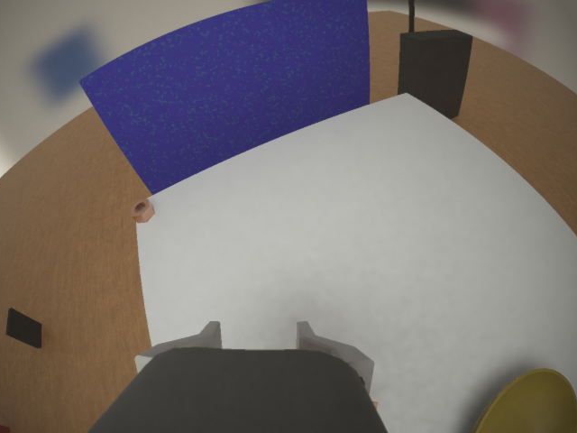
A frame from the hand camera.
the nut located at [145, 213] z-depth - 34.1 centimeters
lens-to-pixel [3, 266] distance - 131.7 centimeters
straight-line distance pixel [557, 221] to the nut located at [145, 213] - 60.5 centimeters
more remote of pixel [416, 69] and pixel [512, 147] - pixel [512, 147]
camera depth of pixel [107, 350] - 88.5 centimeters
